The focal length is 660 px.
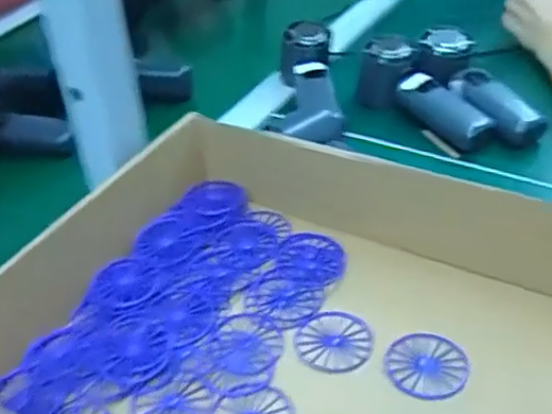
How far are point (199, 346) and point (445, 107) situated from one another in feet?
1.114

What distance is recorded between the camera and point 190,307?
18.38 inches

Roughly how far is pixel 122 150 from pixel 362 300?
0.259m

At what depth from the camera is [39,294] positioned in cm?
56.9

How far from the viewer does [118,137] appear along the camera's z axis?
0.508 m

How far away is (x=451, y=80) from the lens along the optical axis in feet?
2.179

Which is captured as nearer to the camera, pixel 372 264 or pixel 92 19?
pixel 92 19

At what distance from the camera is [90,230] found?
598 millimetres

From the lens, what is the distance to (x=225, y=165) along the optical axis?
0.587 meters

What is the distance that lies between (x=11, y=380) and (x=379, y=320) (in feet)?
1.097

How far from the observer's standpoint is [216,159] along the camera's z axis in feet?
1.914

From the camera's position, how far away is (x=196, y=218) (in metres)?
0.533

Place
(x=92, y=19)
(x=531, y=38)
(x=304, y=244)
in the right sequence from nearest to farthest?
1. (x=92, y=19)
2. (x=304, y=244)
3. (x=531, y=38)

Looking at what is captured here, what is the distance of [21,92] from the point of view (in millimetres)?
801

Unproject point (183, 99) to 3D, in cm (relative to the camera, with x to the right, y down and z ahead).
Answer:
(-9.9, -11.3, 70.0)

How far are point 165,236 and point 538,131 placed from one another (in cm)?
34.5

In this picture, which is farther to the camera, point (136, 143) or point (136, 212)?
point (136, 212)

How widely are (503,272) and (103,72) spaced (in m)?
0.373

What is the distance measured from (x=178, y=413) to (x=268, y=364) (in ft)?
0.217

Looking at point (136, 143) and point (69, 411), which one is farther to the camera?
point (136, 143)

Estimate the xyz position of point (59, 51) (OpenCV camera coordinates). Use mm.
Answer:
(-153, -110, 464)

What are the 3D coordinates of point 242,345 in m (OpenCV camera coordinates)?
(-0.023, 0.094, 0.442)

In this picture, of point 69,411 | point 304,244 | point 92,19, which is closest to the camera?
point 69,411
